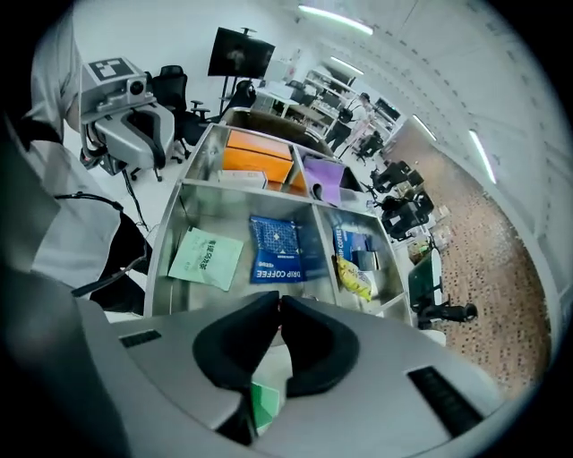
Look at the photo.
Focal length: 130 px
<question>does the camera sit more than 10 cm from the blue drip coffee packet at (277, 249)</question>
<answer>Yes</answer>
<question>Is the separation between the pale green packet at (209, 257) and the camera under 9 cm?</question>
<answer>No</answer>
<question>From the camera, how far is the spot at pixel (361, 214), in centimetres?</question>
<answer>Looks like 30 cm.</answer>
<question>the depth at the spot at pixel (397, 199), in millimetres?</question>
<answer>The camera is 1682 mm from the spot at pixel (397, 199).</answer>
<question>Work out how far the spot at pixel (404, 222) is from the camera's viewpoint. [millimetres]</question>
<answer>The spot at pixel (404, 222) sits about 1550 mm away.</answer>
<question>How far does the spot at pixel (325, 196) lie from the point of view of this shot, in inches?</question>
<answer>Close to 10 in.</answer>
